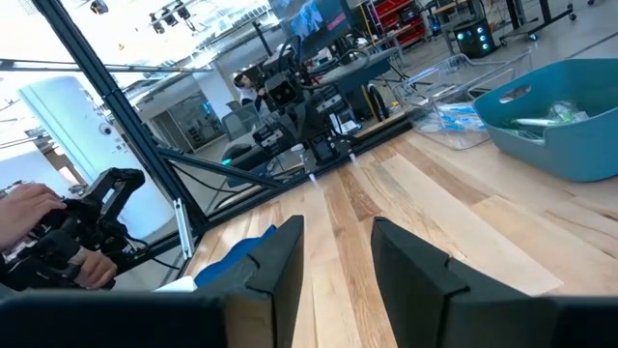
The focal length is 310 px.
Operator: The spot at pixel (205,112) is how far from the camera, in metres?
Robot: Roughly 4.588 m
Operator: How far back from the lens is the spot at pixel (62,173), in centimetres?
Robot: Roughly 391.3 cm
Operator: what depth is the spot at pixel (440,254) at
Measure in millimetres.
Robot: Roughly 76 mm
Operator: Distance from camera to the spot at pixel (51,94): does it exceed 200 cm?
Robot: Yes
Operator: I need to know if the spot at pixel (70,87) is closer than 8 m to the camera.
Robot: Yes
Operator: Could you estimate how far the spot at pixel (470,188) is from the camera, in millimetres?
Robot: Roughly 428 mm
